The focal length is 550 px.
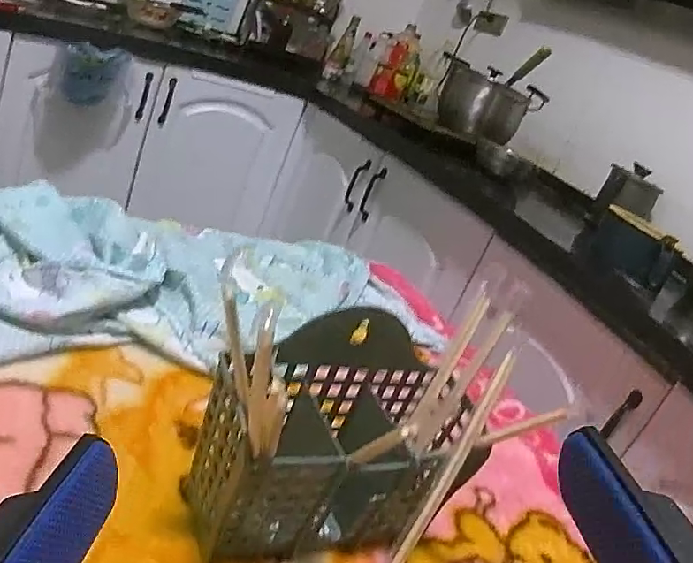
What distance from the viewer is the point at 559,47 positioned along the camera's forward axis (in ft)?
4.74

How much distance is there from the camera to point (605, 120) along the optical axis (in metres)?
1.30

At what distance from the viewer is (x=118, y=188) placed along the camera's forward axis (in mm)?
1391

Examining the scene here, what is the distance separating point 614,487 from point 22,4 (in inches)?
60.75

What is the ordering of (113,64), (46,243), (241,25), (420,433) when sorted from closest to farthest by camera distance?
(420,433), (46,243), (113,64), (241,25)

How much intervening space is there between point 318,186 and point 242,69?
386 millimetres

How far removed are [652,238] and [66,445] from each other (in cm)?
81.1

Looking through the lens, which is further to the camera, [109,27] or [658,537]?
[109,27]

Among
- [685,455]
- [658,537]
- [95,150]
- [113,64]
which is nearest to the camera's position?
[658,537]

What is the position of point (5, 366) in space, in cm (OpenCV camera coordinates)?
(-27.5, 6.7, 37.4)

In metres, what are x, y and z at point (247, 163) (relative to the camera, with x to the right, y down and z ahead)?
(-0.278, -0.337, 1.505)

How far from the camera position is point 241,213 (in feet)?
5.20

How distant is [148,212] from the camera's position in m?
1.47

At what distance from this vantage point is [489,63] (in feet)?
5.55

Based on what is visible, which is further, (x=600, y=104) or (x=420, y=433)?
(x=600, y=104)

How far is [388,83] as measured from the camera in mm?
1692

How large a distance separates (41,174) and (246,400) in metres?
1.31

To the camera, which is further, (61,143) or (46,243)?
(61,143)

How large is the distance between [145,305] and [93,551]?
267 mm

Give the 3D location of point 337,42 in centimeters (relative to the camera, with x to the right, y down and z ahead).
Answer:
(-2.9, -86.2, 183.8)

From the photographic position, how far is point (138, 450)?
0.37 m

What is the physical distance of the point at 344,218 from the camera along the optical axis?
1.26m

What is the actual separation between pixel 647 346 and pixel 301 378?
1.547ft
